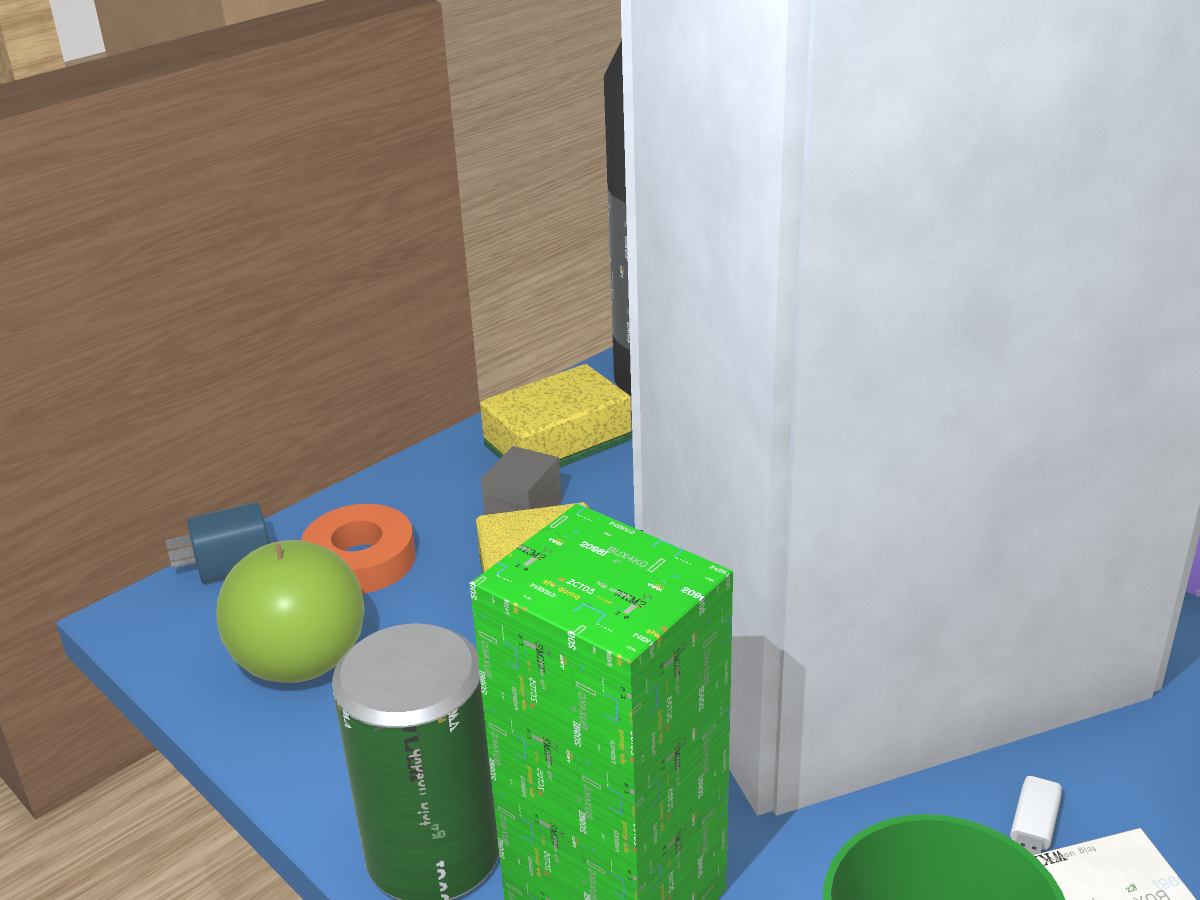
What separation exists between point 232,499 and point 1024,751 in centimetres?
142.3

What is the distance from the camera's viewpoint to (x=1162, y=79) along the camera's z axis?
0.543 metres

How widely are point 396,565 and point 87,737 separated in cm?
125.6

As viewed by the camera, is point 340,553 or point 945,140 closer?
point 945,140

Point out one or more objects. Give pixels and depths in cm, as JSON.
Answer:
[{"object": "box", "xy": [607, 713], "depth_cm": 53.3}, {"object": "plug", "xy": [219, 540], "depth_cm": 85.0}]

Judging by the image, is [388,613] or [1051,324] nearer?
[1051,324]

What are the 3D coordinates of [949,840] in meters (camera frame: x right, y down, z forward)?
(0.136, 0.152, 0.543)

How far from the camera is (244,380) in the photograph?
1.878m

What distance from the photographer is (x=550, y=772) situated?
22.76 inches

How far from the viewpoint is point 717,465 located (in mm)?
640

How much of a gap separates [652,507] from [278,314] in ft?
4.056

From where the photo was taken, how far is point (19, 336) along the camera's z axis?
64.24 inches

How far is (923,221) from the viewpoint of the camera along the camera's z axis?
539mm

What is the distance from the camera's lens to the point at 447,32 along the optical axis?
497.9cm

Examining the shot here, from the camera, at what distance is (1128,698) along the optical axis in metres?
0.747

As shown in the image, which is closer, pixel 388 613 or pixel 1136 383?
pixel 1136 383

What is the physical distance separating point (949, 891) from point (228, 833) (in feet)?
4.980

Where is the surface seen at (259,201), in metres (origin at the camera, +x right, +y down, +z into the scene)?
(-0.437, -0.319, 1.789)
